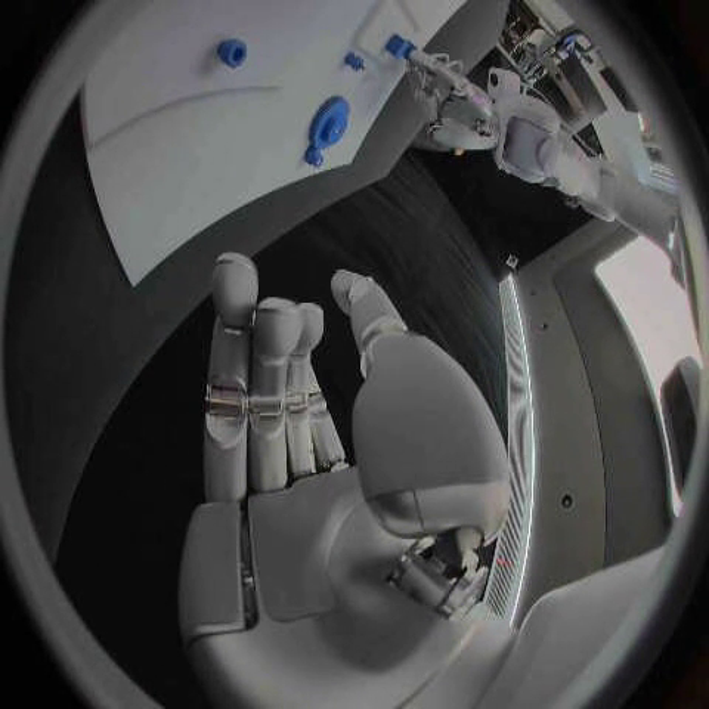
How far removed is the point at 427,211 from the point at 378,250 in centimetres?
86.1

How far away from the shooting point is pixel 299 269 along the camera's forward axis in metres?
0.720

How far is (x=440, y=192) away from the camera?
1794 millimetres

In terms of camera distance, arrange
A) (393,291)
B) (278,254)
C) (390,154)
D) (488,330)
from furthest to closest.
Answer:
(488,330) > (393,291) > (278,254) > (390,154)

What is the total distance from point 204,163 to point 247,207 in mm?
103

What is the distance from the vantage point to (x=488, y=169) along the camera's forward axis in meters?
1.502

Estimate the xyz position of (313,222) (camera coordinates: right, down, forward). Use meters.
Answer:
(-0.152, -0.460, 0.801)

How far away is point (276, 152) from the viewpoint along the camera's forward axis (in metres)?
0.161

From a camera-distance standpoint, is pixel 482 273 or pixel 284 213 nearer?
pixel 284 213

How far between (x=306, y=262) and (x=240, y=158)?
0.635 m

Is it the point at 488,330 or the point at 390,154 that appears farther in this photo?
the point at 488,330

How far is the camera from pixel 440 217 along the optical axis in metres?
1.557

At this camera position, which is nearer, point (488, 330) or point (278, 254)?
point (278, 254)

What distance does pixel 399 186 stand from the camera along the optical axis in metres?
1.296

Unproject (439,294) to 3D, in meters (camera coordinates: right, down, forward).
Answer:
(0.565, -0.292, 1.154)

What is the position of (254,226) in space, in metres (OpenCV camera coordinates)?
(-0.129, -0.140, 0.237)

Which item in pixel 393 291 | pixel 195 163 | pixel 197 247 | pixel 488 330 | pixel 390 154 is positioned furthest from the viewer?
pixel 488 330

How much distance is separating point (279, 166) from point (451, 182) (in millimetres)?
2542

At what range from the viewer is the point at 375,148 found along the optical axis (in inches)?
14.39

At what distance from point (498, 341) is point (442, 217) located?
42.39 inches

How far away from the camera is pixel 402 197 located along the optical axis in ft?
4.157

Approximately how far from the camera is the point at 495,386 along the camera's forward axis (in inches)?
52.84

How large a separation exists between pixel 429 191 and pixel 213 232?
2049mm
